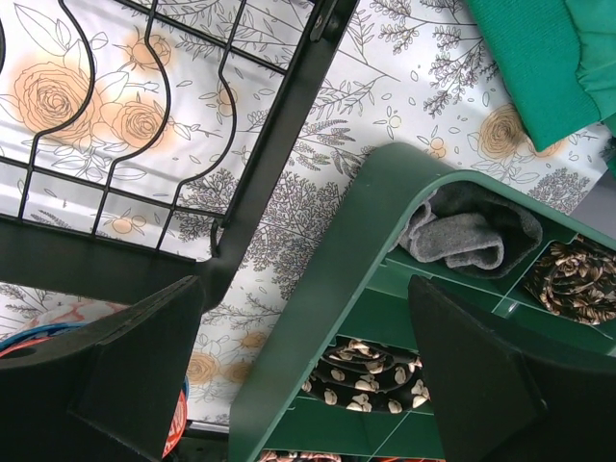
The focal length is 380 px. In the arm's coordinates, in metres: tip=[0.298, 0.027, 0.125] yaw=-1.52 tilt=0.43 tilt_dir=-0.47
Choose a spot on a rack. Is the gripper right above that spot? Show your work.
Rack: pixel (280, 126)
Where the gripper would land: (268, 182)
Error right in the image ≈ 0.004 m
Error up in the image ≈ 0.044 m
Image right, in the arm's axes = (cos(yaw), sin(yaw)) = (cos(-1.52), sin(-1.52)) = (0.051, -0.999)
Image up, in the arm's axes = (-sin(yaw), cos(yaw)) = (0.999, 0.051)
Move = error right × image right + error up × image up = 0.004 × (0.051, -0.999) + 0.044 × (0.999, 0.051) = (0.044, -0.002) m
Goal = tip + move = (0.298, 0.027) + (0.044, -0.002) = (0.342, 0.025) m
Distance to move = √(0.044² + (-0.002)²) = 0.044 m
Lined up (within 0.02 m)? 0.044 ≥ 0.02, so no
